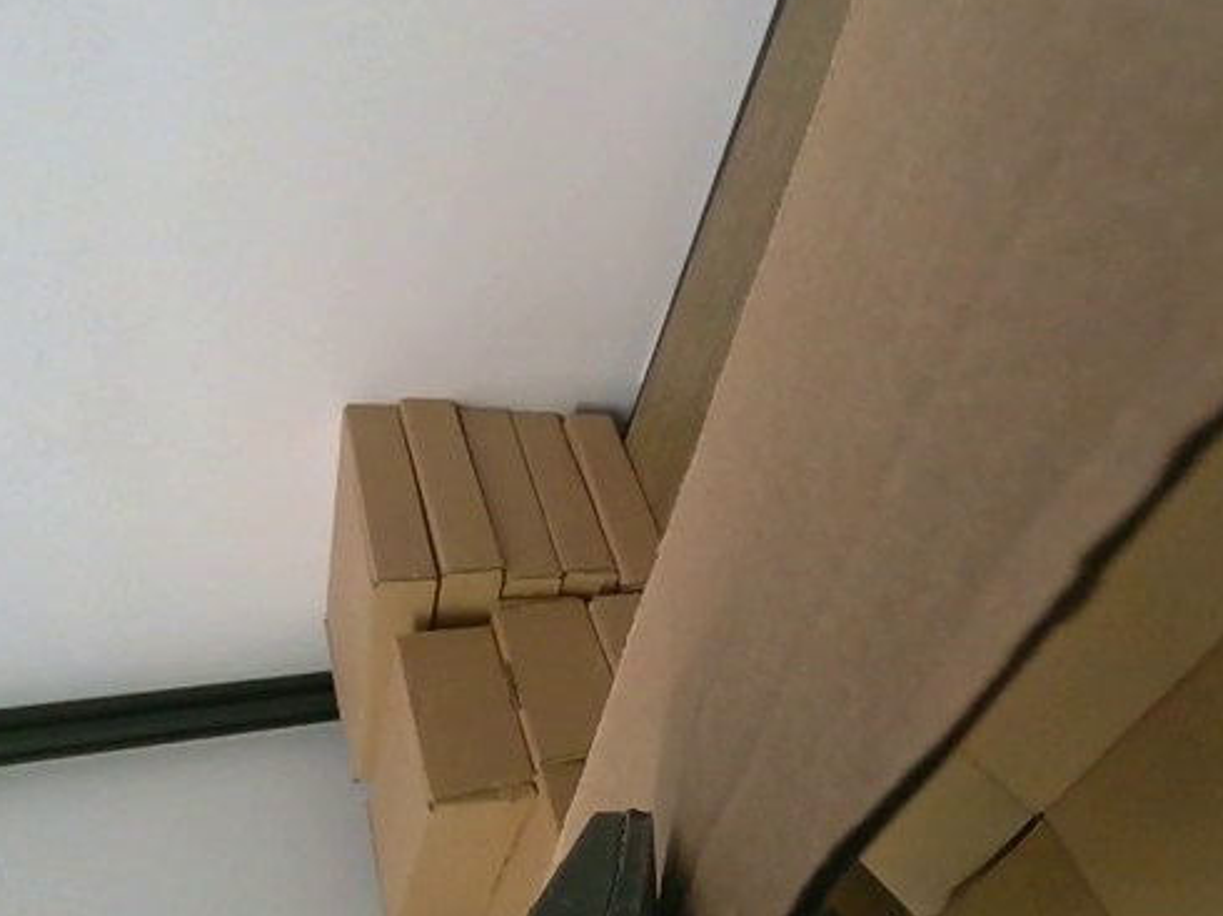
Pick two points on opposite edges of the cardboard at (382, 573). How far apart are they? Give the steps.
Real size ≈ 22.2 cm
Edge pixels: (367, 775), (395, 409)
Size in pixels = √((395 − 367)² + (775 − 409)²) = 367 px
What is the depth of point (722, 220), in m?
0.490
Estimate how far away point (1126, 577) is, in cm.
26.6
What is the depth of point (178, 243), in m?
0.457
